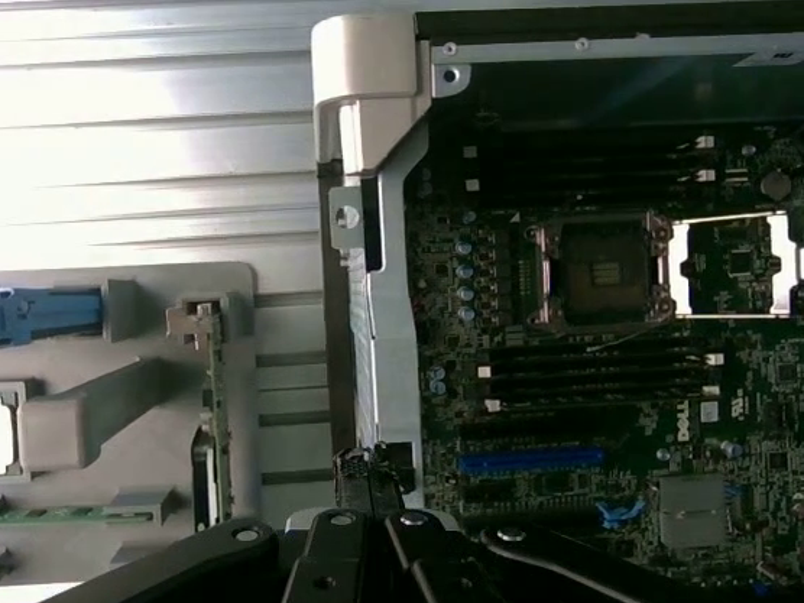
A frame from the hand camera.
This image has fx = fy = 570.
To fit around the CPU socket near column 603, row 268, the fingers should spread 83 millimeters.
